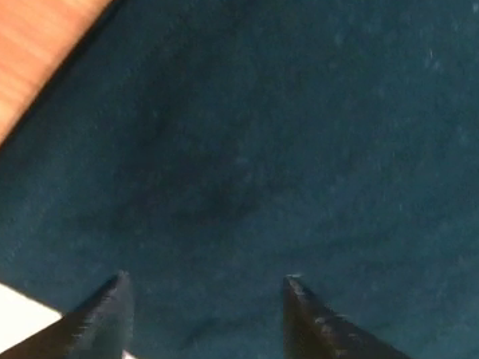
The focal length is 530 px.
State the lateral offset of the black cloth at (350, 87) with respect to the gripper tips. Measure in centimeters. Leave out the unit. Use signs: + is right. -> 4.7
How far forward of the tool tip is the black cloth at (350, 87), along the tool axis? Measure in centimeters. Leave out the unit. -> 5.7
